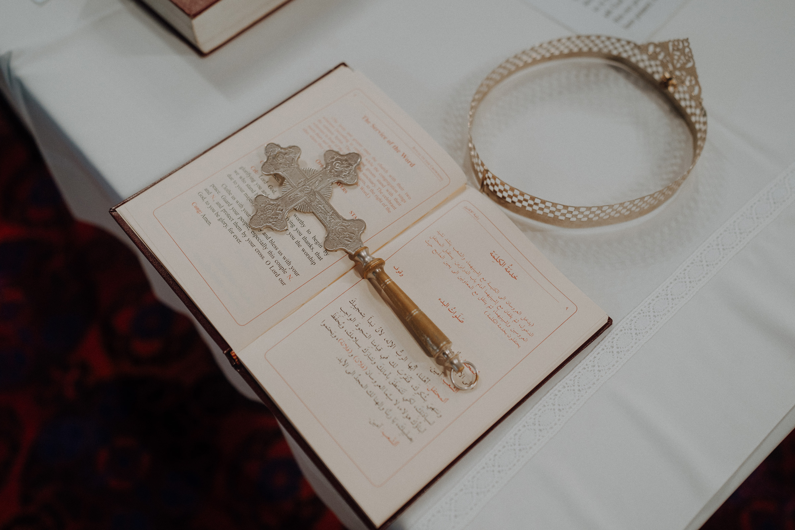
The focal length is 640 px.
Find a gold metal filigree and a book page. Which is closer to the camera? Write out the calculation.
Gold metal filigree: pixel (640, 61), depth ≈ 53.0 cm
Book page: pixel (296, 253), depth ≈ 44.2 cm
Depths: 44.2 < 53.0
Closer: book page
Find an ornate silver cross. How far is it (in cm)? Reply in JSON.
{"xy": [349, 241], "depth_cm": 43.7}
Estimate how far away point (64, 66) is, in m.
0.520
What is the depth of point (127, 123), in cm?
50.4
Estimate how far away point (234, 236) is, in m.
0.447
